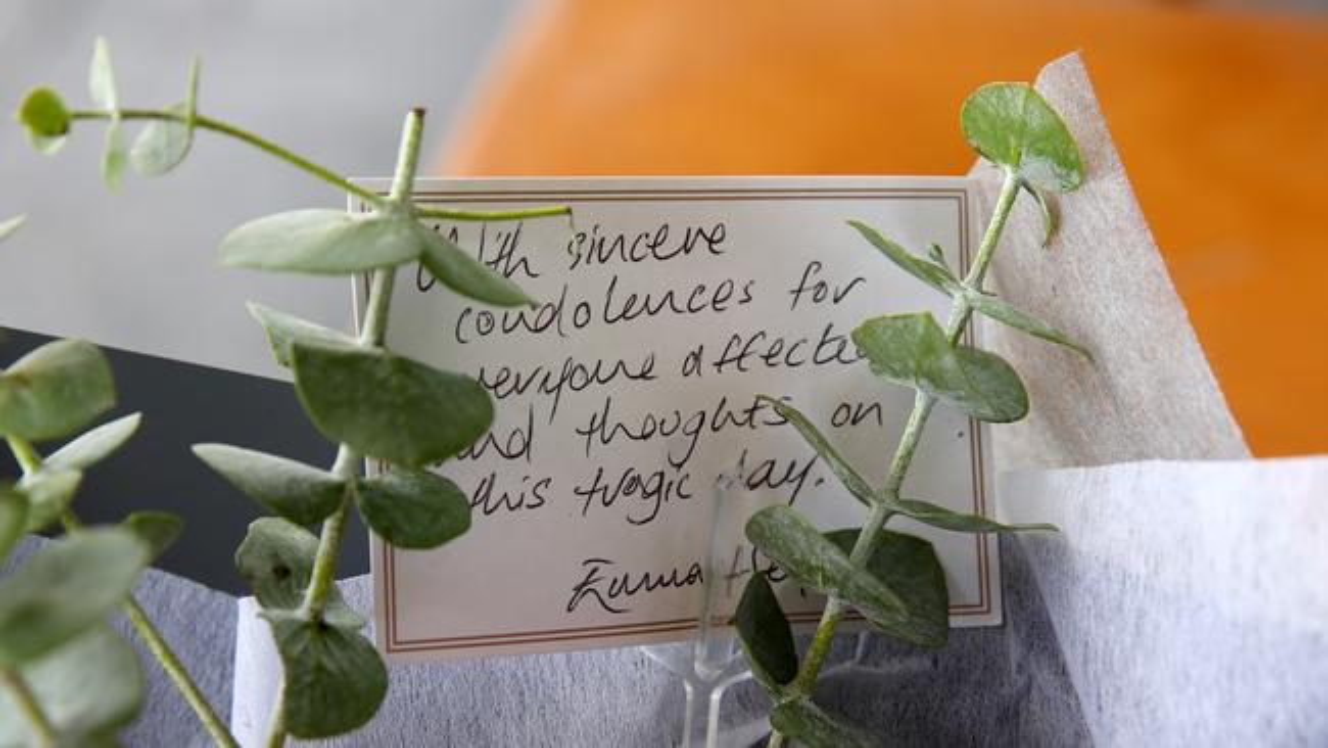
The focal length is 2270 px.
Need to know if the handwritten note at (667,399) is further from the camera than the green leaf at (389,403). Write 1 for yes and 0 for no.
1
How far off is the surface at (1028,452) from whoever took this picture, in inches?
16.4 in.
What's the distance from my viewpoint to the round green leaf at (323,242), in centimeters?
31.1 cm.
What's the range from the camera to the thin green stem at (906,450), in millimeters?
377 mm.
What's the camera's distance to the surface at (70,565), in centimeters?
27.4 cm.
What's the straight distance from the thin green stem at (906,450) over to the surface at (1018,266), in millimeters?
49 mm.
